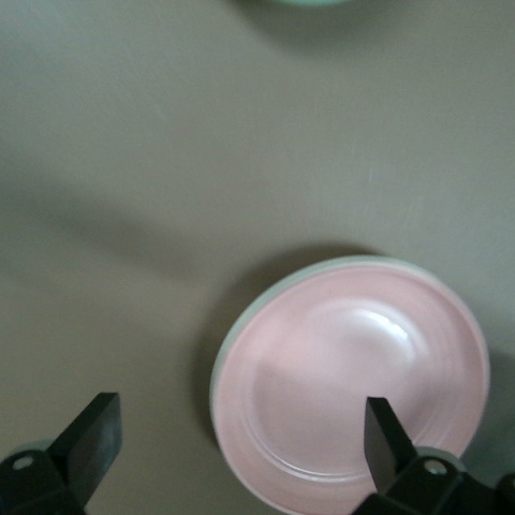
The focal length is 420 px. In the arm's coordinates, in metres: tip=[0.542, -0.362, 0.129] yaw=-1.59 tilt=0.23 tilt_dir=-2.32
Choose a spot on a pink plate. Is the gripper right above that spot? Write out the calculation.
Pink plate: pixel (350, 329)
Spot straight below the gripper: (221, 307)
Error right in the image: about 0.089 m
Error up in the image: about -0.019 m
Image right, in the arm's axes = (cos(yaw), sin(yaw)) = (cos(-1.59), sin(-1.59)) = (-0.019, -1.000)
Image up, in the arm's axes = (-sin(yaw), cos(yaw)) = (1.000, -0.019)
Move = error right * image right + error up * image up = 0.089 * (-0.019, -1.000) + (-0.019) * (1.000, -0.019) = (-0.021, -0.089) m
New position = tip + move = (0.542, -0.362) + (-0.021, -0.089) = (0.521, -0.451) m
Distance to move = sqrt((-0.021)^2 + (-0.089)^2) = 0.091 m
Lined up (within 0.02 m)? 0.091 >= 0.02, so no
